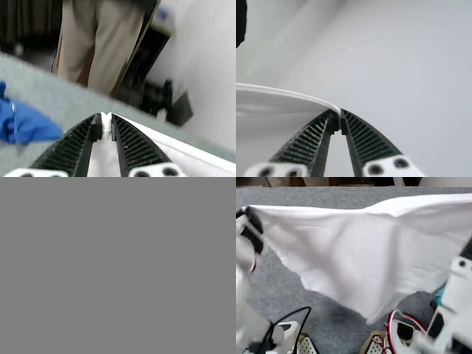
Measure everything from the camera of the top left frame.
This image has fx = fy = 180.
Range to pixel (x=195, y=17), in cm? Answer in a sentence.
The camera is separated from pixel (x=195, y=17) by 117.3cm.

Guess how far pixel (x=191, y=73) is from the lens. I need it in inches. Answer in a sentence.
The z-distance from the camera to pixel (x=191, y=73) is 47.0in.

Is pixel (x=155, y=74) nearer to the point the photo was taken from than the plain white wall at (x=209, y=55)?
No.

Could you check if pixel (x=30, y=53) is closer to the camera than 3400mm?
Yes.

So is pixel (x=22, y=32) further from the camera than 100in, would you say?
No.

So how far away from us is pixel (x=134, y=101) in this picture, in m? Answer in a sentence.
The range from the camera to pixel (x=134, y=101) is 1.408m.

